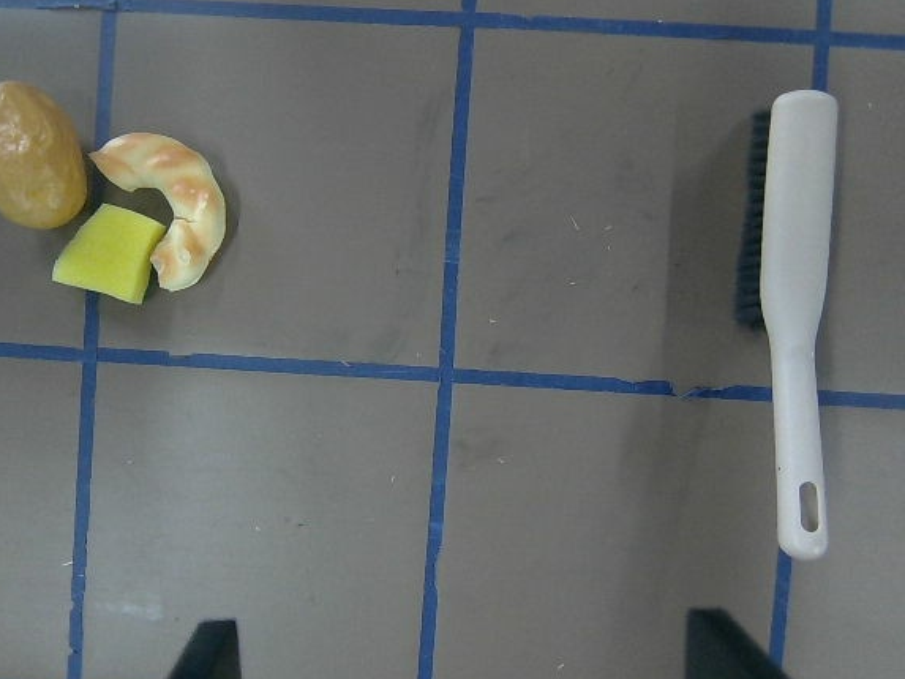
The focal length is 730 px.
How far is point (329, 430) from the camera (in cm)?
50.0
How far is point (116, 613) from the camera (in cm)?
50.8
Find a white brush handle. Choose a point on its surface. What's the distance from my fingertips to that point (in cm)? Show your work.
Where the fingertips would meet: pixel (457, 631), depth ~ 16.0 cm
White brush handle: pixel (804, 116), depth ~ 43.8 cm
Forward = object depth - fingertip depth = 43.8 - 16.0 = 27.8 cm
Right of the fingertips ~ 22.9 cm
Down from the fingertips ~ -20.8 cm
Total distance = sqrt(forward**2 + right**2 + down**2) = sqrt(27.8**2 + 22.9**2 + (-20.8)**2) = 41.6 cm
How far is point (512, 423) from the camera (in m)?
0.497
